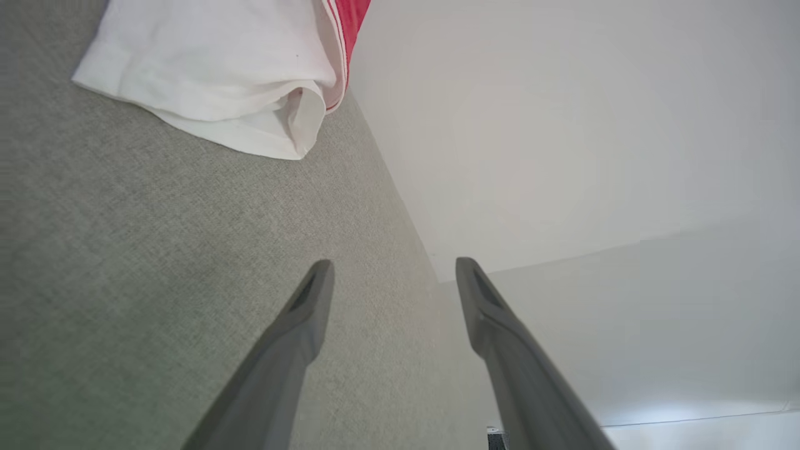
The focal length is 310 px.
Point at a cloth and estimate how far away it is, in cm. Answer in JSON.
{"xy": [229, 64], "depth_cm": 14.5}
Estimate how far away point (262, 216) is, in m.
0.175
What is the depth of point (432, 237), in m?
0.774
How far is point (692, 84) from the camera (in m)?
0.482
